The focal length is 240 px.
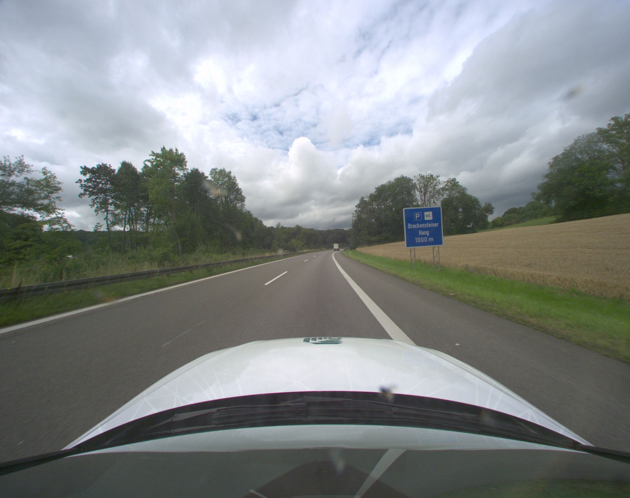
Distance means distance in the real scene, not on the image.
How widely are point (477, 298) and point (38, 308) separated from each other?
1137 centimetres

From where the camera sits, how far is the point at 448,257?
2330 cm

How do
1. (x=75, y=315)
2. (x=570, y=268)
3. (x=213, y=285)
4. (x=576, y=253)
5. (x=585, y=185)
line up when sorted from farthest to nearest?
(x=585, y=185), (x=576, y=253), (x=570, y=268), (x=213, y=285), (x=75, y=315)

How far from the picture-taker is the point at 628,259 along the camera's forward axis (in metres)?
11.3

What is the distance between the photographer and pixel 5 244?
14.8 m

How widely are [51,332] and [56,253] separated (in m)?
34.1

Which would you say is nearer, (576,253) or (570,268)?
(570,268)

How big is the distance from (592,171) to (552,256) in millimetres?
56840

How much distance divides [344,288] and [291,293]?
214 cm

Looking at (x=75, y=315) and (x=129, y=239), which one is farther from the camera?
(x=129, y=239)

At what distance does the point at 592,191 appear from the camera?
163 feet

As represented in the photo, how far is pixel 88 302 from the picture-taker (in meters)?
6.83

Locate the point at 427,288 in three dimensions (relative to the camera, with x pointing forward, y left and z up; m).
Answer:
(8.76, -4.02, -1.51)

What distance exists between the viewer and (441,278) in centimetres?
1003

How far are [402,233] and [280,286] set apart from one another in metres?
11.9

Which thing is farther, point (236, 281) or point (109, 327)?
point (236, 281)

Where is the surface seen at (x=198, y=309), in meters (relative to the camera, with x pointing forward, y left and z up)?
(6.09, 3.12, -1.58)

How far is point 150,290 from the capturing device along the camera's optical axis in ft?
30.1

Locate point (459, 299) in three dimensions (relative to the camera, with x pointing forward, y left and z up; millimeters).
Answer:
(6851, -4069, -1497)

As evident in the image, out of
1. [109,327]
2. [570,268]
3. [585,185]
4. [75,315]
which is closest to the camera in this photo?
[109,327]

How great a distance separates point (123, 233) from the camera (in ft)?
165

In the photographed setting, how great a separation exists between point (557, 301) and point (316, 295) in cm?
703

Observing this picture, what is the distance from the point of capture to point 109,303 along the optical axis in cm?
702
